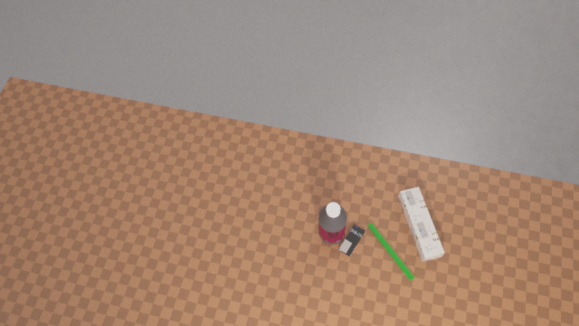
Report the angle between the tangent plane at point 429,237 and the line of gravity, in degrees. about 90°
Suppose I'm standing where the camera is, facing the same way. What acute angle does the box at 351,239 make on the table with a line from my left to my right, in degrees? about 57°
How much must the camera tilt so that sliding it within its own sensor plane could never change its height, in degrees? about 26°
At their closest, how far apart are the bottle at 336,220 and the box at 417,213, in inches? about 6 in
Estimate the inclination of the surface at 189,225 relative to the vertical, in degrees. about 90°
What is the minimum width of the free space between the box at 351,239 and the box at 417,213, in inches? about 4 in
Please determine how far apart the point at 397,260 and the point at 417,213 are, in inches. about 5 in
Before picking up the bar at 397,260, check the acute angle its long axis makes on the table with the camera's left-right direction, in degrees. about 57°
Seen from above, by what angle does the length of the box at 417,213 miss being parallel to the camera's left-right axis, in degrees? about 76°
